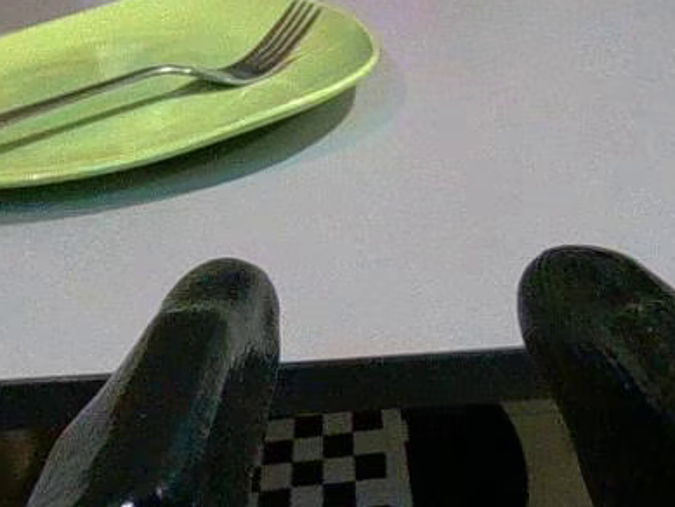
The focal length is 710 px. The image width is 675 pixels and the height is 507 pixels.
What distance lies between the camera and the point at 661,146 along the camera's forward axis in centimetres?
21.3

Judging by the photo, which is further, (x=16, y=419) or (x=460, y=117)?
(x=460, y=117)

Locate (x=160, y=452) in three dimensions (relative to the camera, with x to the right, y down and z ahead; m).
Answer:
(-0.015, 0.017, 0.061)

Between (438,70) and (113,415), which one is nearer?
(113,415)

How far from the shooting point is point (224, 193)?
0.721 ft

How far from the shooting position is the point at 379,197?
0.208 meters

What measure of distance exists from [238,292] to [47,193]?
0.166 meters

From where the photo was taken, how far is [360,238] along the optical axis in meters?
0.191

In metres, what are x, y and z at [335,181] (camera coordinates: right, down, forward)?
(-0.001, -0.022, 0.218)

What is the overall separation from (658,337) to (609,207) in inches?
5.02

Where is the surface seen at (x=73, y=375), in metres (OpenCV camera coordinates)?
(-0.059, 0.027, 0.156)

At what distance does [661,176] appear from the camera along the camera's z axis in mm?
199

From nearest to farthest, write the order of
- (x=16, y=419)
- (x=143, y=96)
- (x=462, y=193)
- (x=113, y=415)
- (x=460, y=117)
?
(x=113, y=415)
(x=16, y=419)
(x=462, y=193)
(x=460, y=117)
(x=143, y=96)

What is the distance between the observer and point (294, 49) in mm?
299

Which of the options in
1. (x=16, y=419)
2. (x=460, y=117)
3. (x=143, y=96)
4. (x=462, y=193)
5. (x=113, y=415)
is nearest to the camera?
(x=113, y=415)

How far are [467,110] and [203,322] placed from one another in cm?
18.9

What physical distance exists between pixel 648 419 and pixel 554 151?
0.536 ft

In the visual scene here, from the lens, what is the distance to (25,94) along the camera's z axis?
1.012 feet

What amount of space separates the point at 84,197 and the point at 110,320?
7.0cm

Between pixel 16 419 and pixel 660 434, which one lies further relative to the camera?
pixel 16 419

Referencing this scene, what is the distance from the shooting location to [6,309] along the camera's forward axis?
0.181 meters

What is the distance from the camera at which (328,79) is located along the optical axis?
0.263 meters

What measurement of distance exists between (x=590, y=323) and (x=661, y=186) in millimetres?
135
